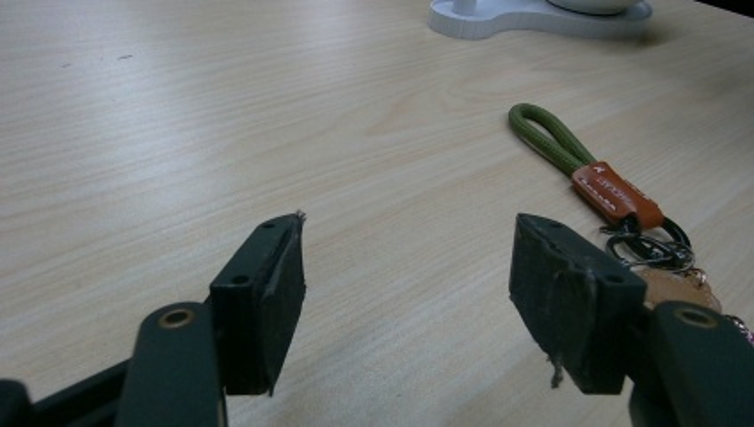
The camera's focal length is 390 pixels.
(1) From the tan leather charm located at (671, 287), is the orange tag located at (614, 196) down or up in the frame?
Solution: up
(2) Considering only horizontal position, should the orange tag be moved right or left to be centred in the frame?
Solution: left
